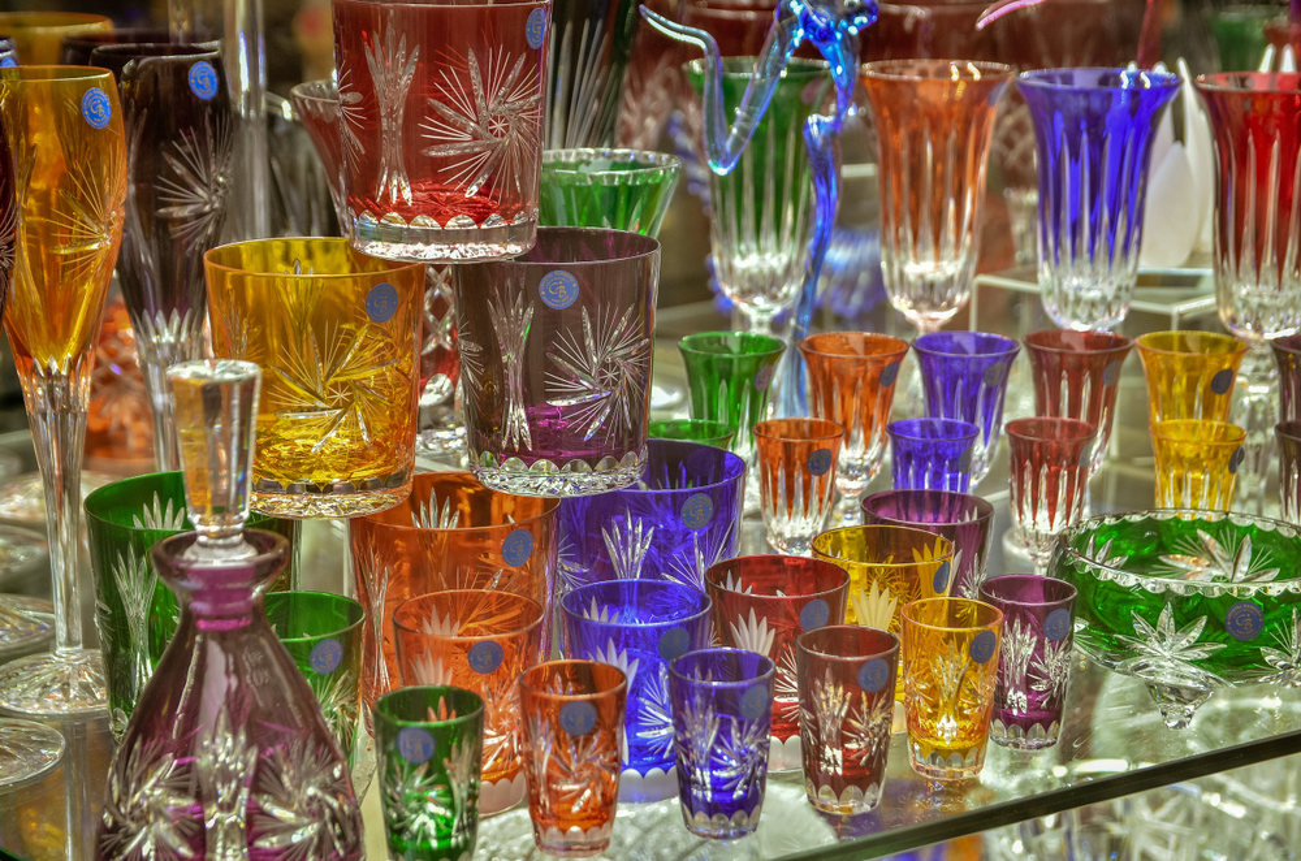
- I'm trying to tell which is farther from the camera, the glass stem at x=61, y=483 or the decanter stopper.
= glass stem
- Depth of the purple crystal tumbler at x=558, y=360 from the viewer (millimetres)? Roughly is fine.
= 866
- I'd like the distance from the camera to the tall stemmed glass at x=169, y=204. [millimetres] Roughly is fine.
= 985
